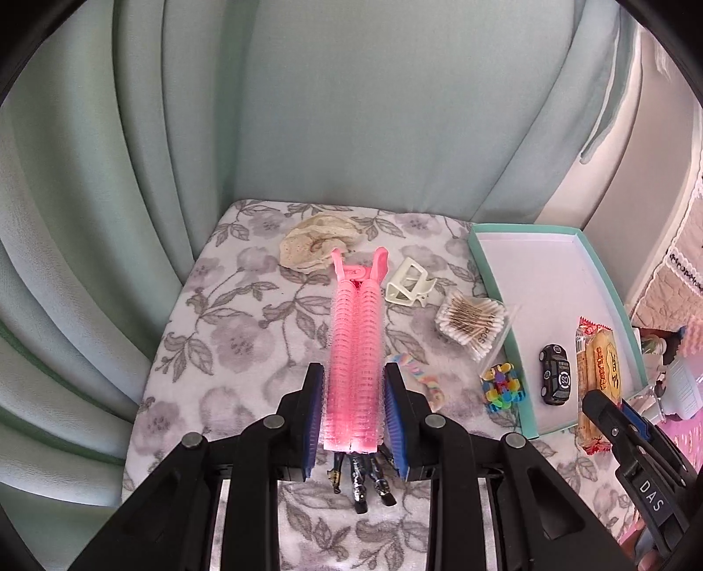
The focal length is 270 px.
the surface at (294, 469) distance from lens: 2.5 inches
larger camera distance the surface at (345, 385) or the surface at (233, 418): The surface at (233, 418)
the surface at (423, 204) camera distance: 15.6 inches
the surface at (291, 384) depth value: 9.5 inches
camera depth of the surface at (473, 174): 13.3 inches
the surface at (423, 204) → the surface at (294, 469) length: 16.2 inches
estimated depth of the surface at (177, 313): 10.9 inches
